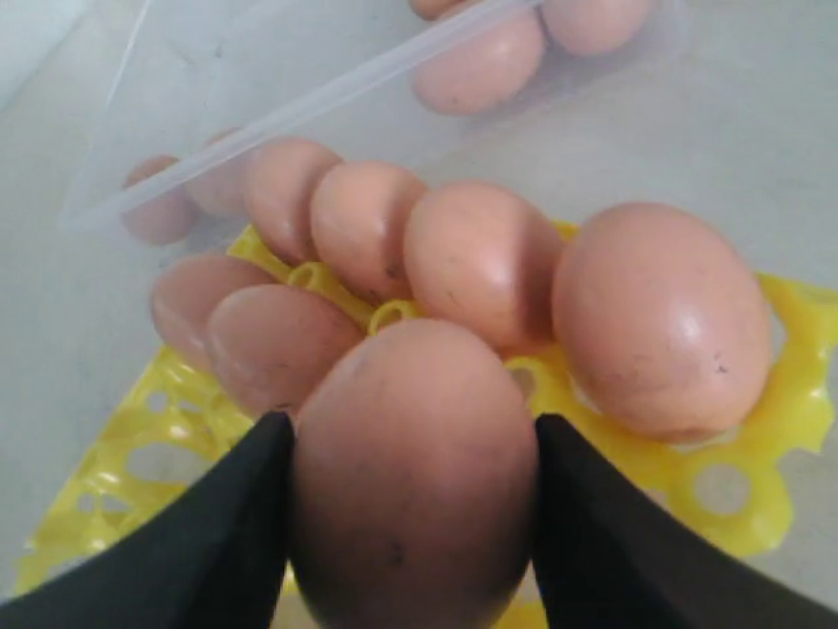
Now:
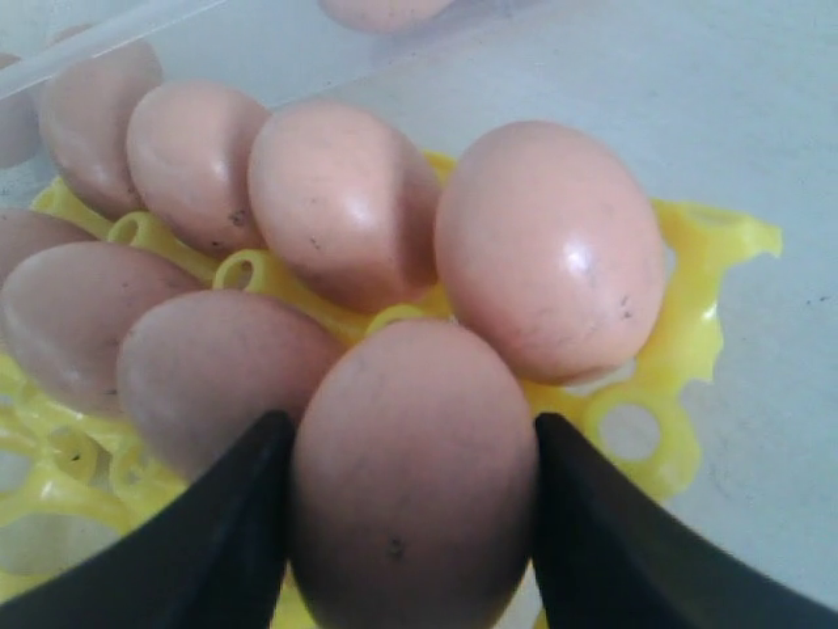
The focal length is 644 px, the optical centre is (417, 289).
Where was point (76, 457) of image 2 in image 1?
hidden
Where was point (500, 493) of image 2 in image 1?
moved
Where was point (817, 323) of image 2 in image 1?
out of view
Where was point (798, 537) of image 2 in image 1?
[832, 513]
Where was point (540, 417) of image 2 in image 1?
on the gripper
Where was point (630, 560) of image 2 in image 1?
on the gripper
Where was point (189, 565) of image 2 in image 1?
on the gripper
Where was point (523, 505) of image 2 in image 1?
on the gripper
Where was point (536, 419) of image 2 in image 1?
on the gripper
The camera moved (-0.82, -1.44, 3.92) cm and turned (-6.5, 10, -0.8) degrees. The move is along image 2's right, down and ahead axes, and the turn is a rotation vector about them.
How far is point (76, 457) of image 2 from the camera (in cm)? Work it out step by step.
Same point in image 1: hidden, so can't triangulate
Depth by eye ≈ 17.6 cm
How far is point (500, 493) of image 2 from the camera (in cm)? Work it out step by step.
Same point in image 1: it moved, so can't triangulate
Depth by eye ≈ 9.1 cm
